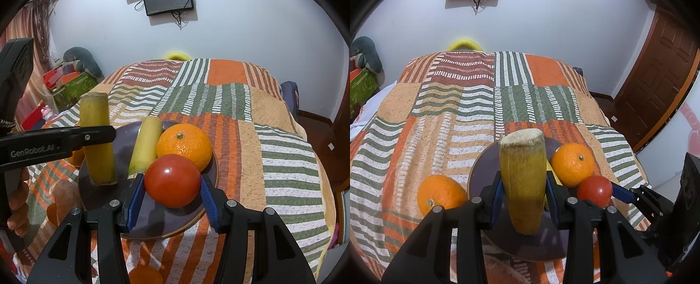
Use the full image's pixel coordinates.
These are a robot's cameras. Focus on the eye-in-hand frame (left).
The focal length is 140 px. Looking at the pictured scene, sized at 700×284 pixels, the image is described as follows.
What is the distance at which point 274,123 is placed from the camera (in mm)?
217

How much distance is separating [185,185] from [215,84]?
11.77 inches

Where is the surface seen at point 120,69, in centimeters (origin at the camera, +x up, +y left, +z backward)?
(30.3, 20.3, -45.4)

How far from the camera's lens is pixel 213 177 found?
151 mm

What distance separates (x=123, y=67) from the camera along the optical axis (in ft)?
1.580

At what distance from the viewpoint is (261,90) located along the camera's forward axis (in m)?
0.269

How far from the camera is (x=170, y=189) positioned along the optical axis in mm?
98

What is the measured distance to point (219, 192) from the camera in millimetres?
88

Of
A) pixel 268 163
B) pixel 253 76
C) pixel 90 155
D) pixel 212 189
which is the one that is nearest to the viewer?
pixel 212 189

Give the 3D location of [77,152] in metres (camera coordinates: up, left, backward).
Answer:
(-0.012, 0.150, -0.177)

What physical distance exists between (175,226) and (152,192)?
4.8cm

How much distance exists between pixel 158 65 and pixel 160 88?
0.167 meters

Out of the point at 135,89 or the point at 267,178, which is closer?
the point at 267,178

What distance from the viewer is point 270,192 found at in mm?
125

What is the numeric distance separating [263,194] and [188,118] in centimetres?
18.9

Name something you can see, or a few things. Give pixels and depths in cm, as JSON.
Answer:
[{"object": "red tomato", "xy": [172, 180], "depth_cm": 9.8}, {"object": "dark round plate", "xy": [151, 220], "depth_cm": 12.7}]

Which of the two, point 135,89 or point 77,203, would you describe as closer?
point 77,203

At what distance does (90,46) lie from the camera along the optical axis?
1.012 metres
